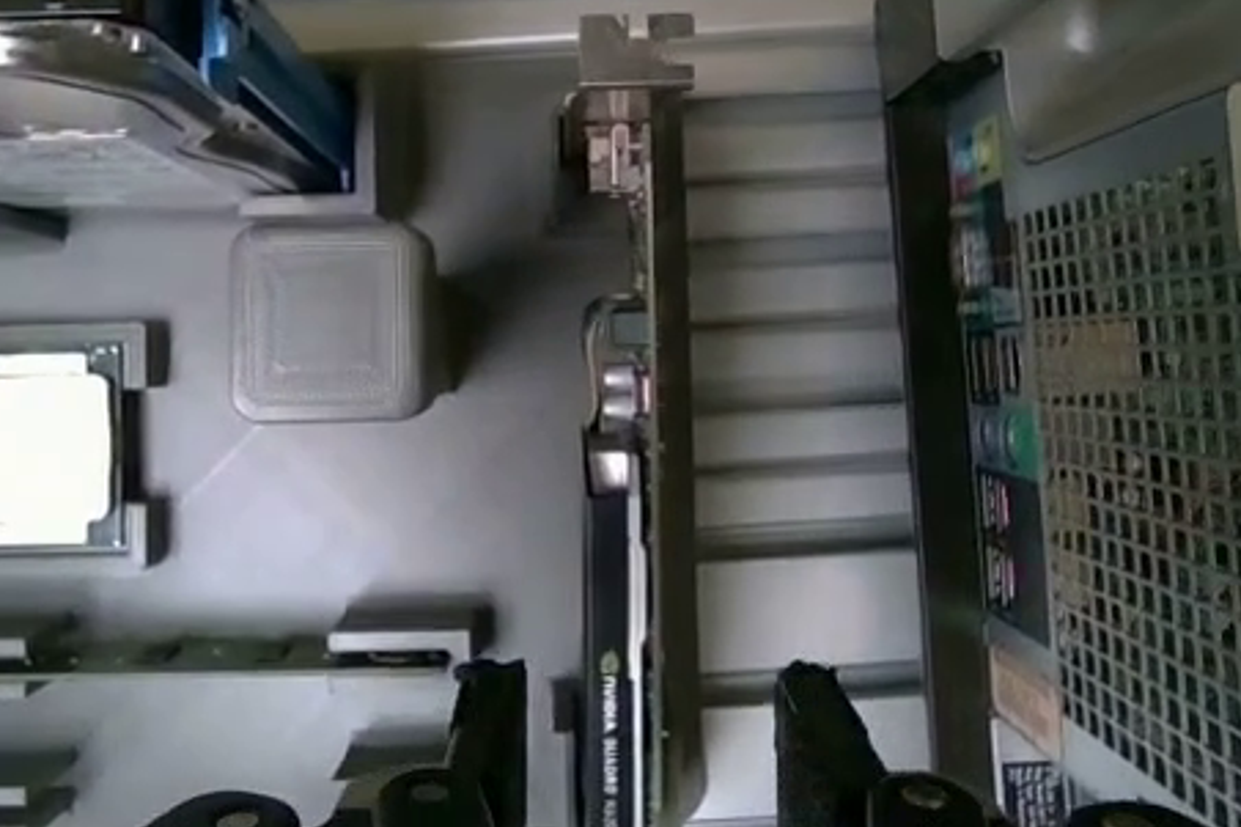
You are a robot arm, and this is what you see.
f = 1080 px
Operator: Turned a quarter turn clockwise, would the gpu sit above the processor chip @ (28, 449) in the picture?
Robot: no
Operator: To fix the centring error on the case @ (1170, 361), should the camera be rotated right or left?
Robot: right
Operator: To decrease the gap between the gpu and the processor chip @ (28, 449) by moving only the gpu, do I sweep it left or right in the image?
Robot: left
